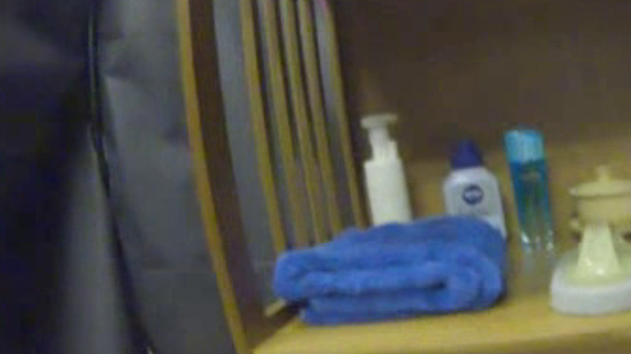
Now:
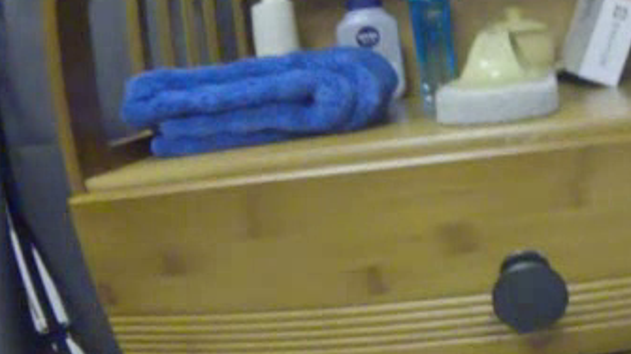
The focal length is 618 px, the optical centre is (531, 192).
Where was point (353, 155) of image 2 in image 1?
[484, 343]
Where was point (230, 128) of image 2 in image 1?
[374, 308]
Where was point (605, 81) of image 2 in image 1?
out of view
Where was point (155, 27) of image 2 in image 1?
[286, 190]
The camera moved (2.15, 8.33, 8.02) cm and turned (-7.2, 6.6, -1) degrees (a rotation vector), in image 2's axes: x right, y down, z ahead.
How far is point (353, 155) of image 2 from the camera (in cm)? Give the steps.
Same point in image 1: (484, 343)
Lens distortion: too large to triangulate
Depth by eye ≈ 31.8 cm
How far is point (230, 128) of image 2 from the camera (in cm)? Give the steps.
Same point in image 1: (374, 308)
Lens distortion: too large to triangulate
Depth by eye ≈ 35.6 cm
